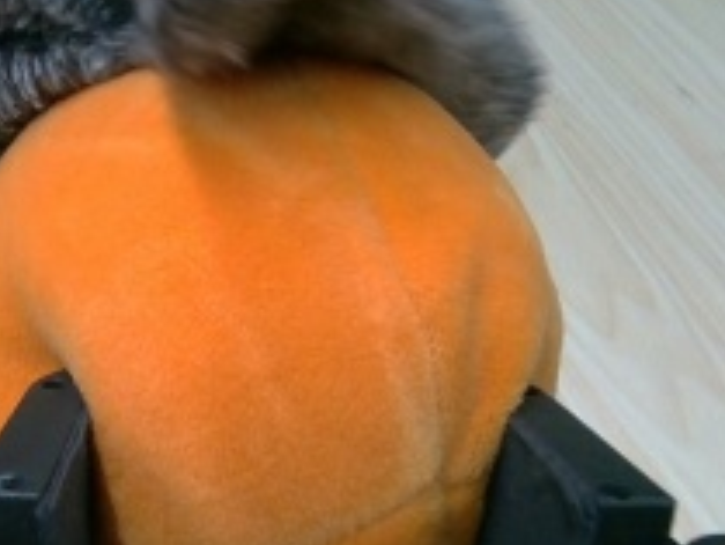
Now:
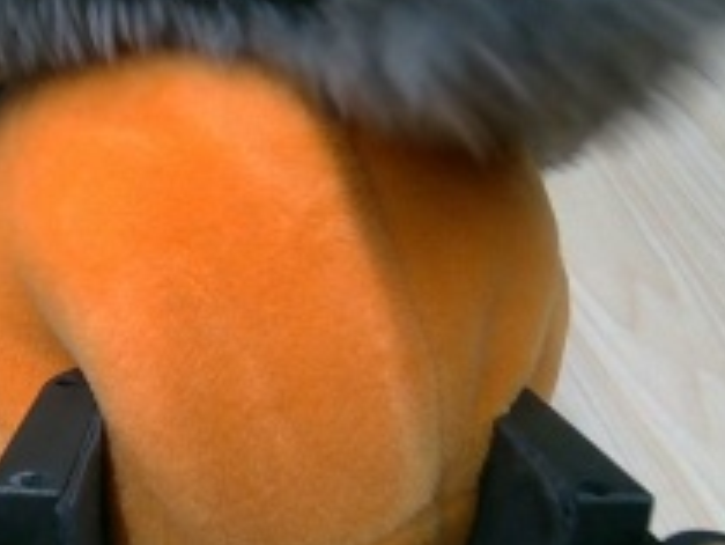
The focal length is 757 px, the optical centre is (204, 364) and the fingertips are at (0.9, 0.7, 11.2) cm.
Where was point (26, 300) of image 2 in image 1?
[17, 311]
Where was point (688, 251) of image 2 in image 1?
[666, 261]
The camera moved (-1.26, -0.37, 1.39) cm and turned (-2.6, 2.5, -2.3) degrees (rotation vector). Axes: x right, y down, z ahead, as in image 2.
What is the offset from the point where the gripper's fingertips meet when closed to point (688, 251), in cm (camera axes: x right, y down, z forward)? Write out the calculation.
Same point in image 1: (666, 261)
Lens distortion: small
With the camera's turn undone = (666, 261) rotated by (2.6, -2.5, 2.3) degrees = (629, 247)
Disparity in x = 629 - 688 = -59 px
Pixels from centre = 629 - 204 = 425 px
Depth = (focal length × move right - pixels from centre × move ahead) / disparity = (757 × (-1.26) - 425 × 1.39) / (-59) = (-953.82 - 590.75) / (-59) = -1544.57 / (-59) = 26.2 cm
Right of the camera ≈ 17.0 cm
Down from the camera ≈ -3.9 cm
From the fingertips = (right, down, depth) - fingertips = (17.0, -3.9, 26.2) - (0.9, 0.7, 11.2) = (16.1, -4.6, 15.0) cm
Between the fingers? no
